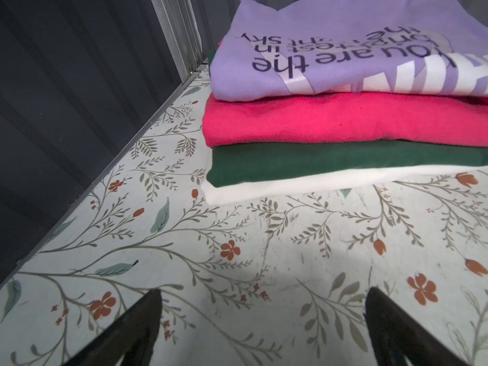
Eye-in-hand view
Input: In this picture, the magenta t-shirt @ (x=349, y=120) is left of the gripper or right? Format: JSON
Output: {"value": "right"}
Input: how much further forward from the gripper tips to the magenta t-shirt @ (x=349, y=120)
Report lengths in inches. Round it. Format: JSON
Output: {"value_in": 3}
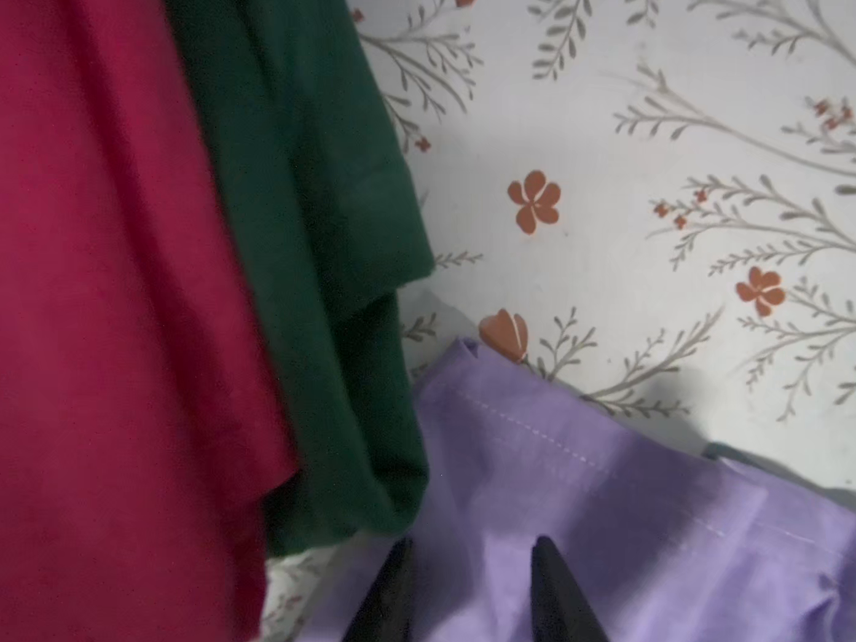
Input: In this picture, the folded magenta t-shirt @ (x=42, y=278) is left of the gripper or right? Format: JSON
Output: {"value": "left"}
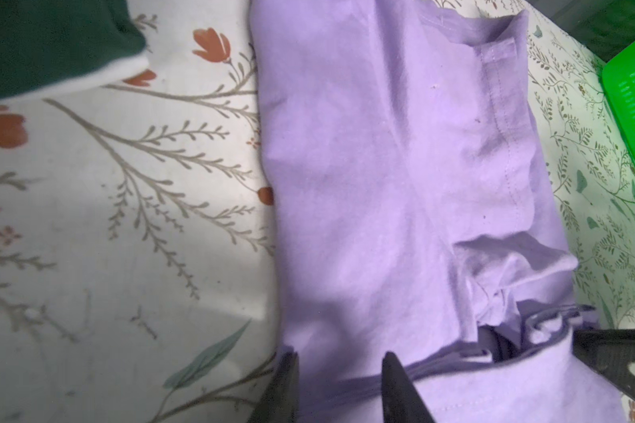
Input: In this picture, the folded dark green t-shirt @ (x=37, y=30) is left of the gripper or right? Format: JSON
Output: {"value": "left"}
